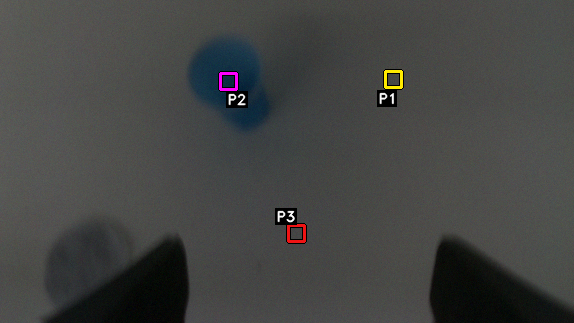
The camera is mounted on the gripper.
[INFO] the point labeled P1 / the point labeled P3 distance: 0.185 m.
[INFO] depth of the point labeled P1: 0.414 m.
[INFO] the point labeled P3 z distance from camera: 0.381 m.
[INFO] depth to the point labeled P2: 0.411 m.
